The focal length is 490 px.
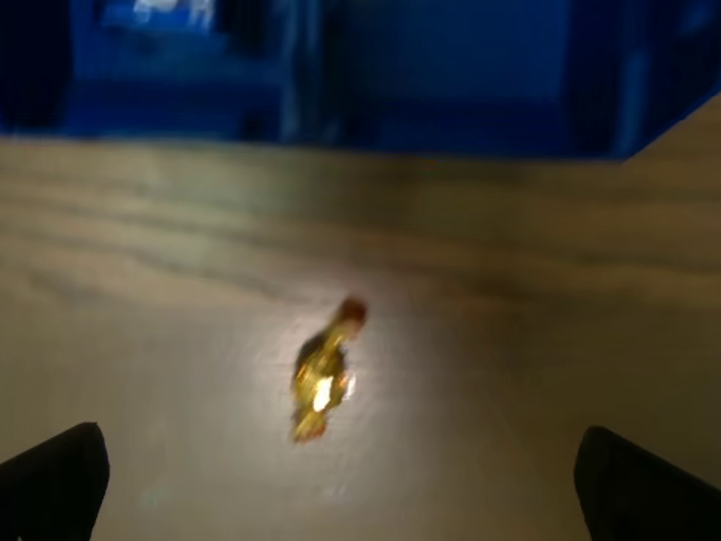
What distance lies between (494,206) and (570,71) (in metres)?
0.055

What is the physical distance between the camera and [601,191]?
20.2cm

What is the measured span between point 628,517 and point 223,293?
0.157 meters

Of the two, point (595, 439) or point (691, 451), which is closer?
point (595, 439)

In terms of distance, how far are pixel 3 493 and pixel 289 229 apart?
0.141 m

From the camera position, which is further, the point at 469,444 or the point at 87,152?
the point at 469,444

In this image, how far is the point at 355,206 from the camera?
0.647 feet

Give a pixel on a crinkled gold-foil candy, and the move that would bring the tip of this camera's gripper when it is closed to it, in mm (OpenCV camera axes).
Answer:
(325, 376), offset (-12, 11, 96)

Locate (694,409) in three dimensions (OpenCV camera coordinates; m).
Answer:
(0.148, 0.062, 0.220)

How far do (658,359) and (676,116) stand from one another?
0.406 feet

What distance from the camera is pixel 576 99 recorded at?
177mm

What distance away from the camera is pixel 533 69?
0.616ft

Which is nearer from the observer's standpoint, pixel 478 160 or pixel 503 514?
pixel 478 160

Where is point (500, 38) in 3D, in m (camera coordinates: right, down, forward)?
(0.053, -0.087, 0.186)

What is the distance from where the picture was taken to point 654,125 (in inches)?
5.55

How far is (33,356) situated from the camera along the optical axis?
0.200 metres

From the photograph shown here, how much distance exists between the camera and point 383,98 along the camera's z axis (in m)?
0.188

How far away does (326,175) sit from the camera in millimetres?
195
